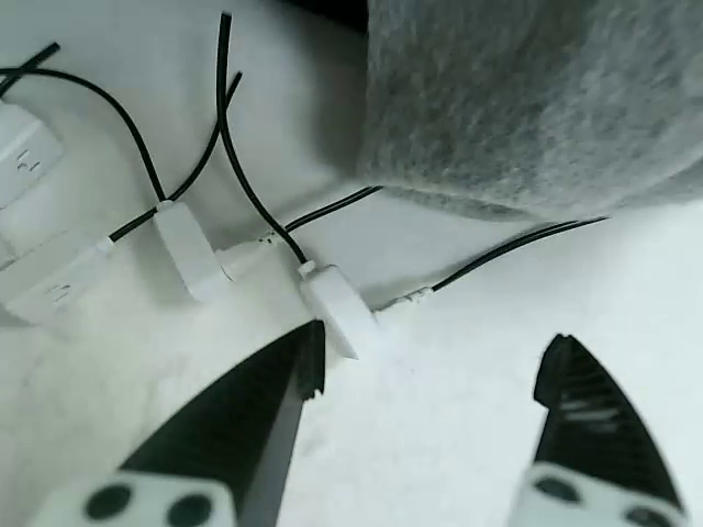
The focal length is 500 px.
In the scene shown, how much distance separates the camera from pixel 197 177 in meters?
0.287

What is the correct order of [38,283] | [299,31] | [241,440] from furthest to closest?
[299,31], [38,283], [241,440]

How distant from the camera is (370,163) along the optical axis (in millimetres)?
245

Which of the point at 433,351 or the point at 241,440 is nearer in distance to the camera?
the point at 241,440

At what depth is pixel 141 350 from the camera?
0.263 metres

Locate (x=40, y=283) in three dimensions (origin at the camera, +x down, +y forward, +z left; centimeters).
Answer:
(1.3, 24.1, 14.7)

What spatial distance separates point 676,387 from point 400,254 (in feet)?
0.579

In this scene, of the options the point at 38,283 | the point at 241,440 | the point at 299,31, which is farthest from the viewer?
the point at 299,31

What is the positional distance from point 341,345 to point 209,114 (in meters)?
0.155

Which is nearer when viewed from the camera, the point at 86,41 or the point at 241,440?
the point at 241,440

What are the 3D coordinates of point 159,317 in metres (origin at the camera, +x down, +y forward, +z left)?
(0.032, 0.267, 0.099)

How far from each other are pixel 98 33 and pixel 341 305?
220 millimetres

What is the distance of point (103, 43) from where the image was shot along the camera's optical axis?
29.9cm

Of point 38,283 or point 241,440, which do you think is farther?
point 38,283

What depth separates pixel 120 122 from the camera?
29.0 cm

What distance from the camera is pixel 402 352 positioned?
0.902 feet

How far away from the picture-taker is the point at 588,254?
29.9cm

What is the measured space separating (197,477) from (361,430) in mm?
195

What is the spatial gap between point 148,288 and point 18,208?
81 millimetres

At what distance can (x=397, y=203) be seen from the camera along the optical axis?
0.963 feet

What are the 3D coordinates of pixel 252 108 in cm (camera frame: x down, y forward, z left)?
(-8.9, 29.8, 5.6)

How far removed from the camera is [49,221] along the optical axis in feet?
0.889
